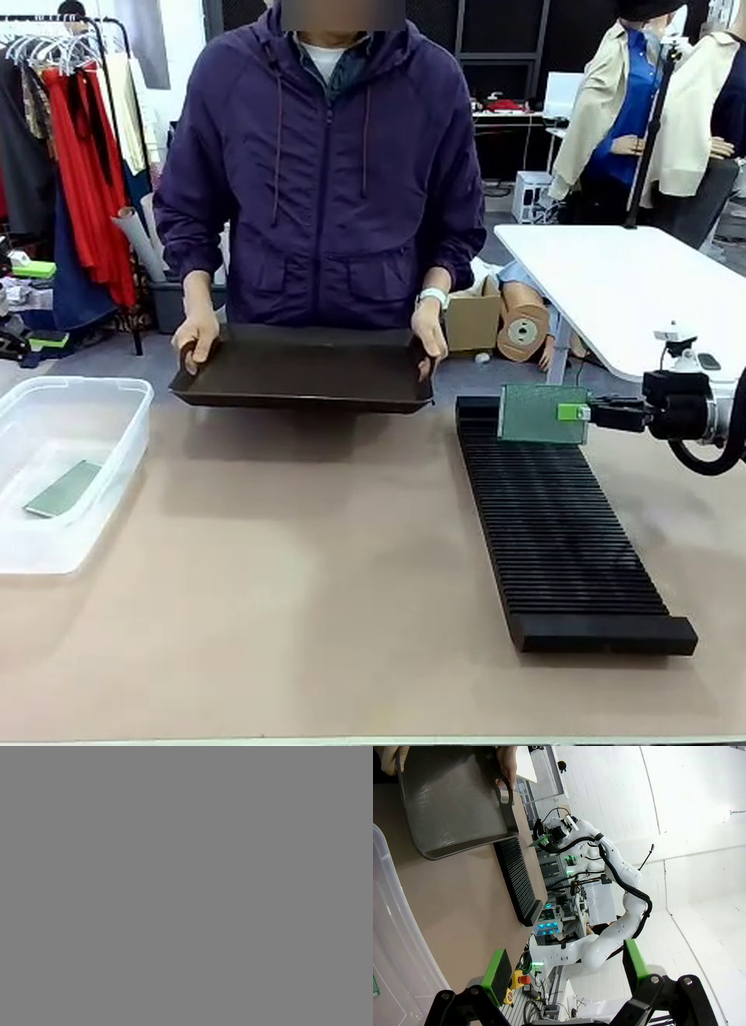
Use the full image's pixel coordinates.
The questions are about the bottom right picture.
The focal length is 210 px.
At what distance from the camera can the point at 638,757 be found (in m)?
3.402

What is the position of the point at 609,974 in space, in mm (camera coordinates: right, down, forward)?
(918, 1543, 3553)

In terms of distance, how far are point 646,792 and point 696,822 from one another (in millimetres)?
1277

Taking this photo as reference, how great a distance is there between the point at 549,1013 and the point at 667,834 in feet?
13.537

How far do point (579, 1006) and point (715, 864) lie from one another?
4.580 meters

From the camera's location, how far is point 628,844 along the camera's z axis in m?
4.176

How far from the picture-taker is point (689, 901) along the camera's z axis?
444.8 centimetres

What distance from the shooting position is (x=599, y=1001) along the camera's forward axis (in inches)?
53.33

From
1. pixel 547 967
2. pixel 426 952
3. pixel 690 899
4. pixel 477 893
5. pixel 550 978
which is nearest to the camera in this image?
pixel 426 952

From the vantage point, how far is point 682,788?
3488 mm

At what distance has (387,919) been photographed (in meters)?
0.218

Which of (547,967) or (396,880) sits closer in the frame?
(396,880)

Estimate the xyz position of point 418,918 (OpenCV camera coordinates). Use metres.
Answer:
(-0.259, 0.054, 0.326)

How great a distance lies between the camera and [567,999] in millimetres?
1316

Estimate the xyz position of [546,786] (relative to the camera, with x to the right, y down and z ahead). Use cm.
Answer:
(-24.6, -197.1, 371.5)

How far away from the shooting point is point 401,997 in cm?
24.0

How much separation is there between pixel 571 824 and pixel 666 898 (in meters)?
4.445

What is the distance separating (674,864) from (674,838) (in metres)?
0.562

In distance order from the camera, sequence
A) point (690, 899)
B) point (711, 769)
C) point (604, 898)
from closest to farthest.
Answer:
point (604, 898), point (711, 769), point (690, 899)

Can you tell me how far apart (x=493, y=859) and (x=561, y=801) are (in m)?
3.512

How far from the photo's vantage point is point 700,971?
272.8 centimetres

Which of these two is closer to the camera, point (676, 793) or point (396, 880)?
point (396, 880)

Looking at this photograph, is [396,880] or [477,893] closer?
[396,880]
